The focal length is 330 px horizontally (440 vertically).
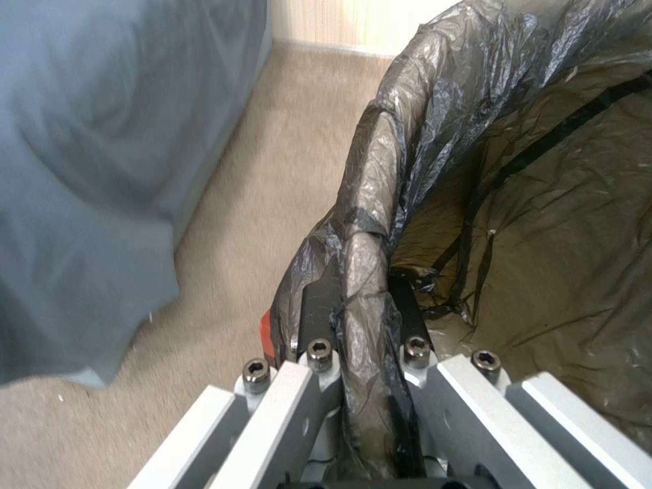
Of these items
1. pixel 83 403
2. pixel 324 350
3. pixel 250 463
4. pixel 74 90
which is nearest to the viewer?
pixel 250 463

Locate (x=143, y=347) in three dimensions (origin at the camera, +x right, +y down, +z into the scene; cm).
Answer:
(-27.6, 11.8, 49.9)

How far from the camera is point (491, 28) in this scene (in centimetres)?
13.4

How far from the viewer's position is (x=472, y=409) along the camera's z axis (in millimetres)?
73

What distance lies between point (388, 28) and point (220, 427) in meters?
0.952

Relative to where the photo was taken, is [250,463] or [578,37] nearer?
[250,463]

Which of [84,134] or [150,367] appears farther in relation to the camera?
[150,367]

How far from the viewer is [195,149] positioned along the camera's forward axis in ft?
1.613

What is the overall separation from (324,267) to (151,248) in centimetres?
29.7

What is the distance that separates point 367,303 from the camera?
0.335 ft

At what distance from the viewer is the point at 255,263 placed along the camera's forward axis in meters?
0.575

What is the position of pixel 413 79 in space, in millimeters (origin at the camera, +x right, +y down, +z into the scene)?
(34, -47, 127)

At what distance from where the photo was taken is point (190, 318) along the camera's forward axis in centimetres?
52.4

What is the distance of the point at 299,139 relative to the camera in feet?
2.420

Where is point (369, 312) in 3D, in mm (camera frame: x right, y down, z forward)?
(13, 16, 101)

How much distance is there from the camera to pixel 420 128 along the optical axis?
0.425ft

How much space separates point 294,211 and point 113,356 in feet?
1.107

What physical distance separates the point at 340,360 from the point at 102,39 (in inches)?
15.56

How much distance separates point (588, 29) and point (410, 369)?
0.432 feet

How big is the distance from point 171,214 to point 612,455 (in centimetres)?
47.5

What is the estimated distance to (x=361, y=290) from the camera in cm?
10.4

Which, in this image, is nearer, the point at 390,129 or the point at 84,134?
the point at 390,129

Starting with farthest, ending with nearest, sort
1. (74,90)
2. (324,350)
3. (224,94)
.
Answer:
(224,94)
(74,90)
(324,350)
